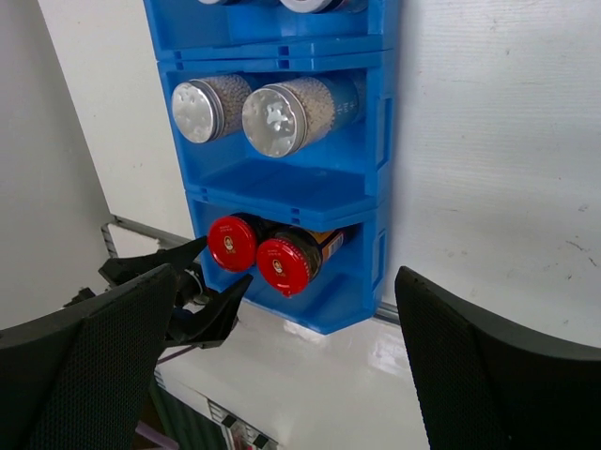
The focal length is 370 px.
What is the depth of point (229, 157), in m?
0.501
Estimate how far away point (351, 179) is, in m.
0.429
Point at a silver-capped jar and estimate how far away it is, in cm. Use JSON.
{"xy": [288, 114], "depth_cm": 28.5}
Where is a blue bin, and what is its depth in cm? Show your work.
Pixel: (191, 30)
Edge pixels: (150, 30), (396, 30)
Size in pixels = 396 - 150 = 246 px
Real size ≈ 25.0 cm
Depth = focal length * real size / size in pixels = 370 * 25.0 / 246 = 37.6 cm
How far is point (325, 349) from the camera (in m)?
0.625
